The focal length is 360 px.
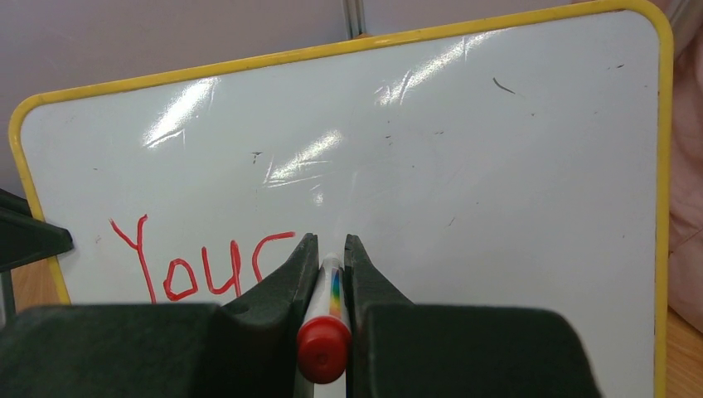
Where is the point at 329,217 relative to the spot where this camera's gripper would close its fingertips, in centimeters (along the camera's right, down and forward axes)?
(-0.4, -0.8, 4.2)

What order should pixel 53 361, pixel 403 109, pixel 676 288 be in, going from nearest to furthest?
pixel 53 361, pixel 403 109, pixel 676 288

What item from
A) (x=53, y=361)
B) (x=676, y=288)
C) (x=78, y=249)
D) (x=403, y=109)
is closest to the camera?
(x=53, y=361)

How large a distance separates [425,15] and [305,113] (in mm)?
558

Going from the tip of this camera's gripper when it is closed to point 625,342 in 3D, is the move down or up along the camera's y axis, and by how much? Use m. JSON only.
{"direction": "down", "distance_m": 0.063}

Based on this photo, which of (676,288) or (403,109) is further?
(676,288)

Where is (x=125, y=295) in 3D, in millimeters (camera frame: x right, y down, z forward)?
(-133, 59, 211)

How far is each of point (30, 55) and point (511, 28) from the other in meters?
0.61

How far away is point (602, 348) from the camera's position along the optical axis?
0.20 m

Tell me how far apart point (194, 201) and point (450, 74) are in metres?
0.15

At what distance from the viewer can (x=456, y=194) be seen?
0.19 metres

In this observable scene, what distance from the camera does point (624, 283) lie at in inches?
7.64

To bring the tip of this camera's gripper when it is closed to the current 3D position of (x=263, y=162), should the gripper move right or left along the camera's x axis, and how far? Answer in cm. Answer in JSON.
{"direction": "left", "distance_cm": 3.9}

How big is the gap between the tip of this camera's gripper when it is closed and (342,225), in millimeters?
43

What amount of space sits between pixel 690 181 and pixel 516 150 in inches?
7.51

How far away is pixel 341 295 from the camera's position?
9.3 centimetres

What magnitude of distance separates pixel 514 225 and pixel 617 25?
10.6 centimetres

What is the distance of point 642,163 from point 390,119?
130mm

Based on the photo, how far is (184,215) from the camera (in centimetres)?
19.8

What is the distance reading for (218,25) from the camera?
0.61 meters

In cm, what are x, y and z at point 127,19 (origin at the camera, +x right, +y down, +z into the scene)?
(-33.1, -26.6, 52.9)

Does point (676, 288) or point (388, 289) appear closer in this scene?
point (388, 289)

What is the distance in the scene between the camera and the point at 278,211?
19.3 cm

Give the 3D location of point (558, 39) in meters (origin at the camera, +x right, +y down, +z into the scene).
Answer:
(0.101, -0.076, 0.170)

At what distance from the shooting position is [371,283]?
3.64 inches

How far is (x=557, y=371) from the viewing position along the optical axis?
3.1 cm
